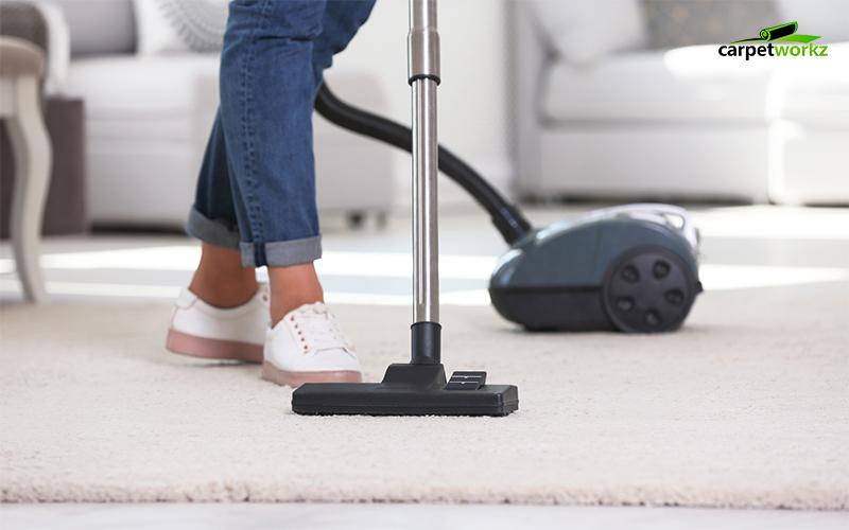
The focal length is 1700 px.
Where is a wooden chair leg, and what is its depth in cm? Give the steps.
Pixel: (28, 183)
Edges: (28, 77), (30, 300)
Size in pixels = sqrt((30 - 28)^2 + (300 - 77)^2) = 223 px
True size: about 42.4 cm
Depth = focal length * true size / size in pixels = 1700 * 42.4 / 223 = 323.2 cm
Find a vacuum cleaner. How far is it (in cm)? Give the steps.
Pixel: (567, 252)
Edges: (315, 106), (688, 310)
Size in pixels = sqrt((688 - 315)^2 + (310 - 106)^2) = 425 px
True size: about 65.3 cm
Depth = focal length * true size / size in pixels = 1700 * 65.3 / 425 = 261.2 cm
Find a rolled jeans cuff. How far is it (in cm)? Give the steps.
Pixel: (281, 252)
Edges: (242, 257), (321, 248)
Size in pixels = sqrt((321 - 242)^2 + (257 - 248)^2) = 80 px
True size: about 10.4 cm
Depth = focal length * true size / size in pixels = 1700 * 10.4 / 80 = 221.0 cm
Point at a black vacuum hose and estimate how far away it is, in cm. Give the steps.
Pixel: (447, 159)
Edges: (319, 91), (530, 227)
Size in pixels = sqrt((530 - 319)^2 + (227 - 91)^2) = 251 px
True size: about 38.9 cm
Depth = focal length * true size / size in pixels = 1700 * 38.9 / 251 = 263.5 cm
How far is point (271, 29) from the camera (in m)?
2.207
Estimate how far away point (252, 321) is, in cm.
245.0
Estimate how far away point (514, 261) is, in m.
2.647
